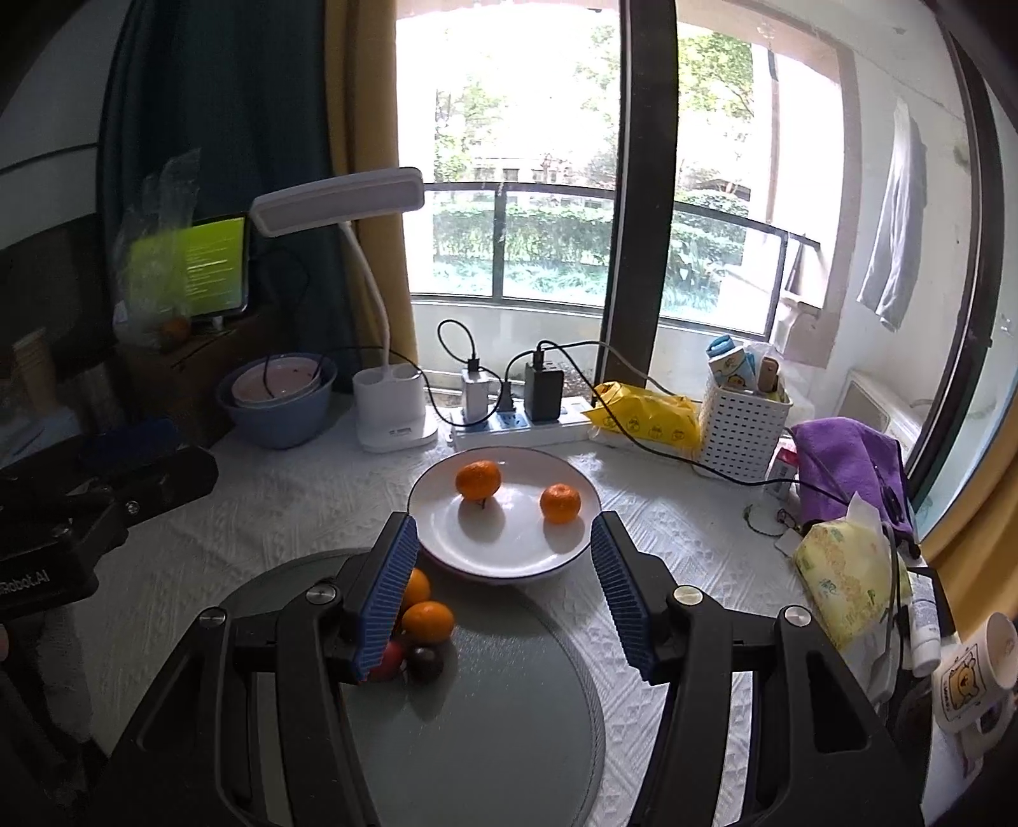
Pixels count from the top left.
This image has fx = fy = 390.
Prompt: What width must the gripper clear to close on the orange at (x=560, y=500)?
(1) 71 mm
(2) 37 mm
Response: (2) 37 mm

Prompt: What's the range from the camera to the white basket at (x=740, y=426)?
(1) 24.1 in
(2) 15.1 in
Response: (2) 15.1 in

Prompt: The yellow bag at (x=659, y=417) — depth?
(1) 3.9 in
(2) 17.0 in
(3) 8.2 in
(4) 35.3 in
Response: (2) 17.0 in

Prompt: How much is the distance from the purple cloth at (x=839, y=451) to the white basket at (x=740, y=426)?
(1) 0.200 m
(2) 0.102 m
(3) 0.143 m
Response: (3) 0.143 m

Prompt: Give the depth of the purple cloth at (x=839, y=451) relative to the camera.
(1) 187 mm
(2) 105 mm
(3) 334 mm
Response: (3) 334 mm

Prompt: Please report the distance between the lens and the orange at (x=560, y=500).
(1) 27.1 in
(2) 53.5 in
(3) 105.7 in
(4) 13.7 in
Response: (4) 13.7 in

